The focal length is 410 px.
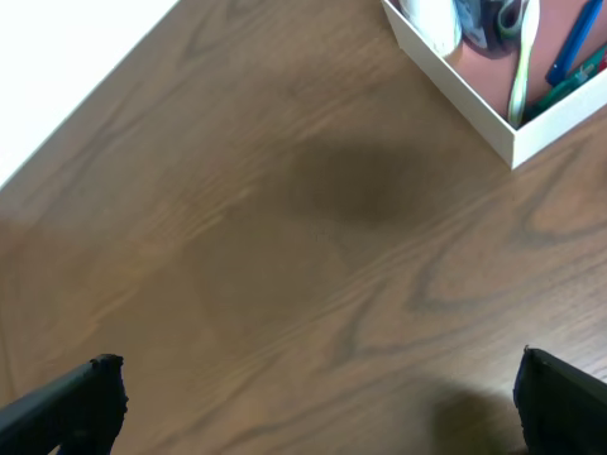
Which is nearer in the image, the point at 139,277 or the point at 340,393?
the point at 340,393

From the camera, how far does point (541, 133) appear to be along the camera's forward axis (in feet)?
1.073

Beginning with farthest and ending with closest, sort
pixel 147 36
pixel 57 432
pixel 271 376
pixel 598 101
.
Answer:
pixel 147 36 > pixel 271 376 > pixel 598 101 > pixel 57 432

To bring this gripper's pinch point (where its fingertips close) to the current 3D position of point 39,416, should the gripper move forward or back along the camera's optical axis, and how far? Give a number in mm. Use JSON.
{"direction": "back", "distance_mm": 27}

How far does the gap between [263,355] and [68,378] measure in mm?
399

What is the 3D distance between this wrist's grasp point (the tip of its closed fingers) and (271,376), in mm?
381

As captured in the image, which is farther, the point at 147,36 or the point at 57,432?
the point at 147,36

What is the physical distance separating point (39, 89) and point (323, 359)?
0.585 meters

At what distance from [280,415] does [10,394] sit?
1.559 ft

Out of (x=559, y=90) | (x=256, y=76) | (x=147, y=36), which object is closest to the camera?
(x=559, y=90)

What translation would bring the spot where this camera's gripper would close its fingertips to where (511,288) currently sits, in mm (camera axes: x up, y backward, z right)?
(-21, -267, 185)

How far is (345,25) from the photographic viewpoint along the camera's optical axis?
488 mm

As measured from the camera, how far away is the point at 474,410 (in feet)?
1.176

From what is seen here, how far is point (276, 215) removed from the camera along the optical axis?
485 millimetres

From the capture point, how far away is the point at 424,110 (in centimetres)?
42.8

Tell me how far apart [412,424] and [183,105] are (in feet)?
1.617

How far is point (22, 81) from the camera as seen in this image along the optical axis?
605mm

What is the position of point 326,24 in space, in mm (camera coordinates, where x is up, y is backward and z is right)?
(248, -500, 29)

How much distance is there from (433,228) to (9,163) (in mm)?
715

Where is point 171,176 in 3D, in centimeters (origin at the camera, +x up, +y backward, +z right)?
(7.1, -57.2, -18.3)

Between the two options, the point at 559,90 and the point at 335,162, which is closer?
the point at 559,90

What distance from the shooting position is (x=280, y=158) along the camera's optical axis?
1.629 ft

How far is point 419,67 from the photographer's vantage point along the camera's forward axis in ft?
1.432

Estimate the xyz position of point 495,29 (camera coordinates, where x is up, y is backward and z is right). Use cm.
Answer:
(17.8, -36.3, 17.3)

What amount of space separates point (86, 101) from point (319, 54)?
426 mm

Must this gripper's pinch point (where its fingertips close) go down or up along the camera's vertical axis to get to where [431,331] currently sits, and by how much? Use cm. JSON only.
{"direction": "down", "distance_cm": 6.5}

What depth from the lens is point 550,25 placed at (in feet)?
1.251
